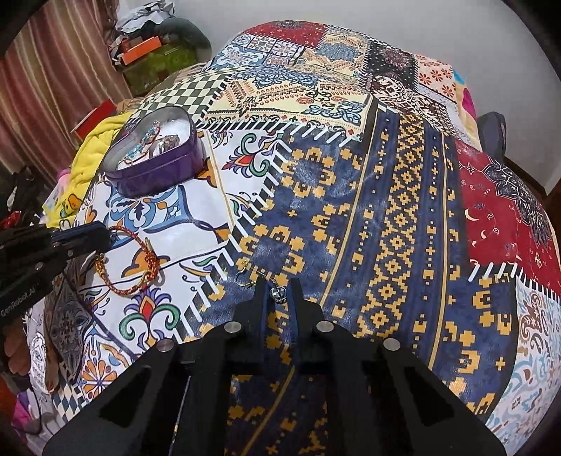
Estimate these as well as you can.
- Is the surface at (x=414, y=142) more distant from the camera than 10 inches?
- No
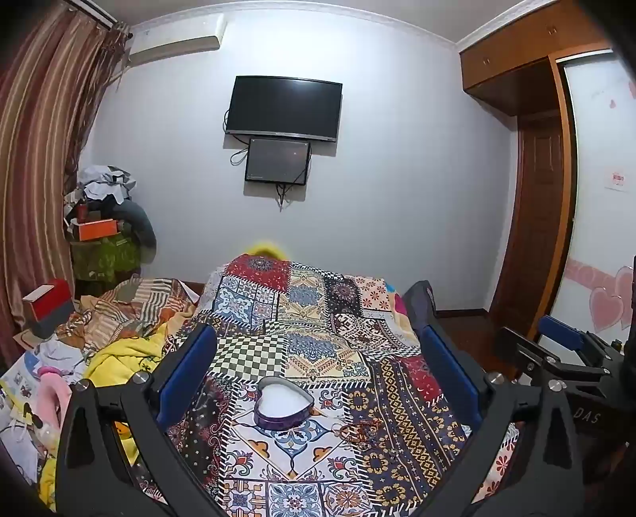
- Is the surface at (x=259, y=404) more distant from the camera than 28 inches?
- No
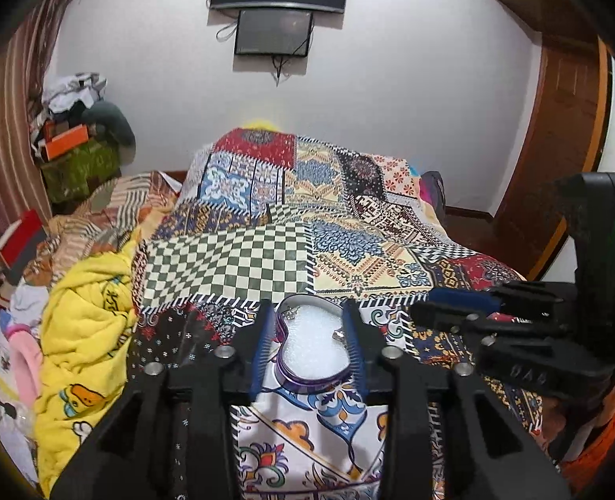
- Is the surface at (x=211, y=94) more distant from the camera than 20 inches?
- Yes
